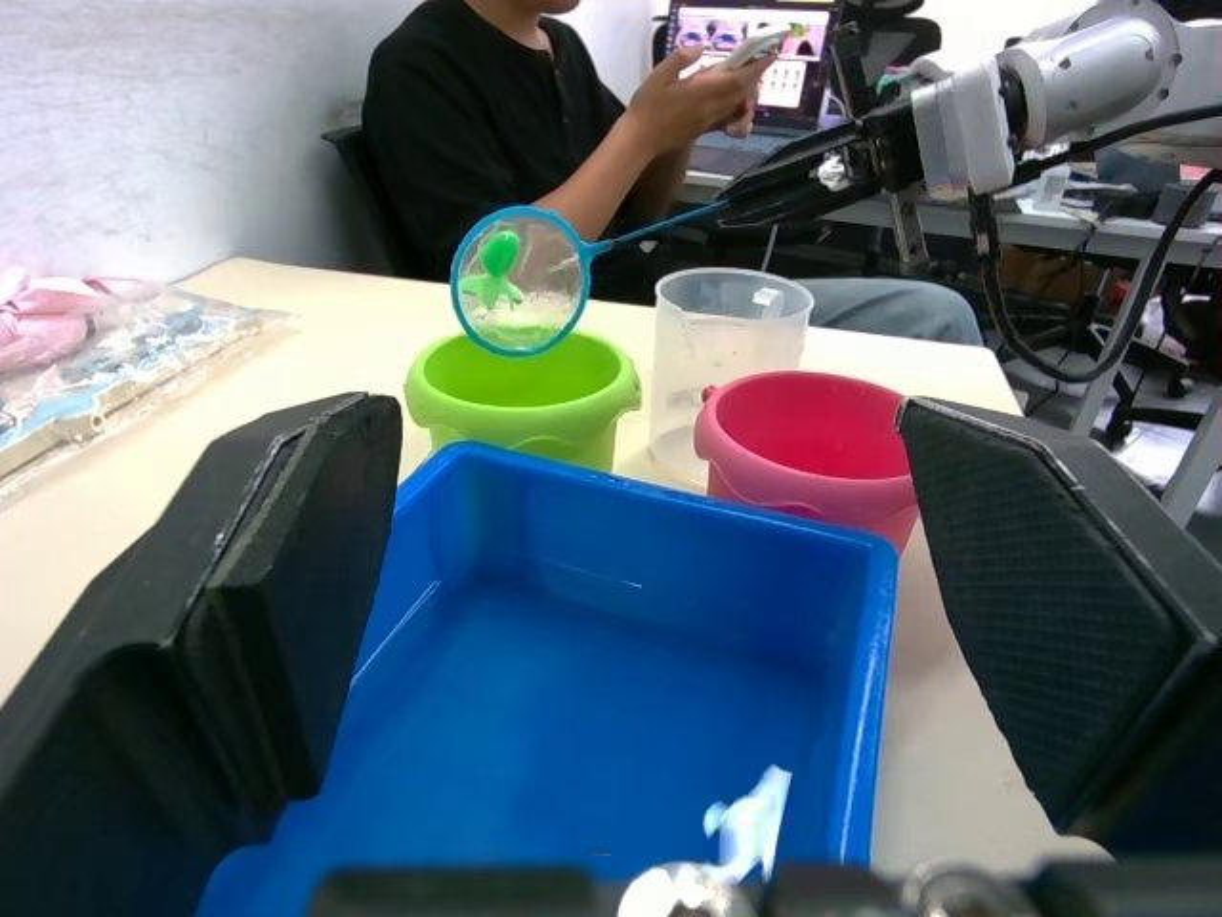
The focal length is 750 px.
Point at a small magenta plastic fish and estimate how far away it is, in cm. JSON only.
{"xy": [499, 256], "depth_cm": 34.8}
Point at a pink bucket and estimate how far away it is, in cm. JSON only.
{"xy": [799, 444], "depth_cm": 37.9}
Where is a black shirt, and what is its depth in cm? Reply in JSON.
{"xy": [482, 123], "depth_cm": 95.4}
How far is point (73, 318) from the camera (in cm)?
55.6
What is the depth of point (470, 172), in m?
0.94
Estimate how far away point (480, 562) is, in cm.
33.8
